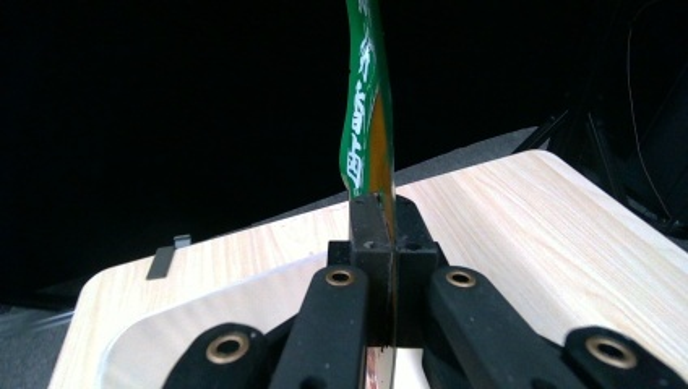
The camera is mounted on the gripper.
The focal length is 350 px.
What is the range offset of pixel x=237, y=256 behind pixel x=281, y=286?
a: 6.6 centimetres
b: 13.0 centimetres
b
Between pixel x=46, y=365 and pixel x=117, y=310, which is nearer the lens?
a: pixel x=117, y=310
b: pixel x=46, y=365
a
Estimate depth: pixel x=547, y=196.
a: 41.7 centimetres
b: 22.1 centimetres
a
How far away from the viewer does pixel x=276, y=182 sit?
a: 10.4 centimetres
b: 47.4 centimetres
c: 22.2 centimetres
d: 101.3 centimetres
d
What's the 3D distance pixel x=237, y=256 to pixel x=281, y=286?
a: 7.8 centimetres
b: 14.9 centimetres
b
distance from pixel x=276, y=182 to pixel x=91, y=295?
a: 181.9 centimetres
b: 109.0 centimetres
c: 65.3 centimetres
c
